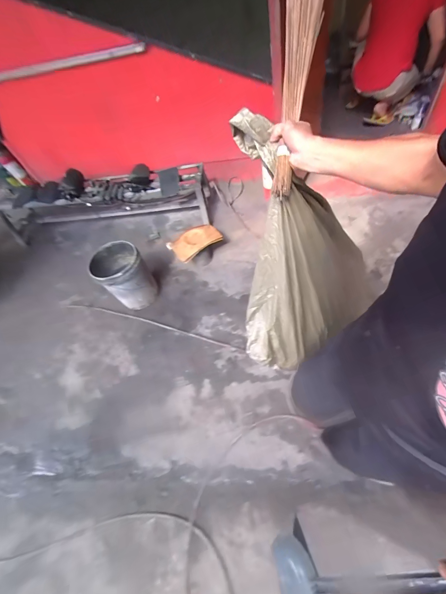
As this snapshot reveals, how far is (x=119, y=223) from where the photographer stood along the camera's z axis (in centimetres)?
219.5

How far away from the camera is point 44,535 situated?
1.09 metres

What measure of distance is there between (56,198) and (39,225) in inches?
21.37

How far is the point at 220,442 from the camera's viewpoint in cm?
121.5

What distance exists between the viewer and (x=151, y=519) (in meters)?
1.07

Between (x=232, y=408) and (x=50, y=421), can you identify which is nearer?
(x=232, y=408)

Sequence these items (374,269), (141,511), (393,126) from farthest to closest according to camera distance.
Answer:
1. (393,126)
2. (374,269)
3. (141,511)

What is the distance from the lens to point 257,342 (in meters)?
1.02

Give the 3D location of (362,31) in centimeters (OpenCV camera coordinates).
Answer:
(90.0, -168.9, 169.4)

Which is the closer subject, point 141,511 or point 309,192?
point 309,192

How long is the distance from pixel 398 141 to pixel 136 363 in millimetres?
1506

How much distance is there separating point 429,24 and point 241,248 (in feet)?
5.34

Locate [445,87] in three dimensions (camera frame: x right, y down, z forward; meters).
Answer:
(1.292, -1.206, 1.474)

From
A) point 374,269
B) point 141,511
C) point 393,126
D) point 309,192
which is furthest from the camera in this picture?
point 393,126

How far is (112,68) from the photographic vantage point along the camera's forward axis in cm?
185.6

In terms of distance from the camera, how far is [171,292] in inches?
66.48

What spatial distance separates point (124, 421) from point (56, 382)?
55.0 centimetres

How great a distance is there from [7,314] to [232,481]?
69.35 inches

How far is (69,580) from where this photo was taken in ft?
3.20

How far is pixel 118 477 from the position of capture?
3.986 ft

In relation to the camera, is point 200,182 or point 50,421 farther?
point 200,182

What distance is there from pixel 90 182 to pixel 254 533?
89.01 inches

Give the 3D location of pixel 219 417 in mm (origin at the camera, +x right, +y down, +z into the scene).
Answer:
(-14, 622, 1278)
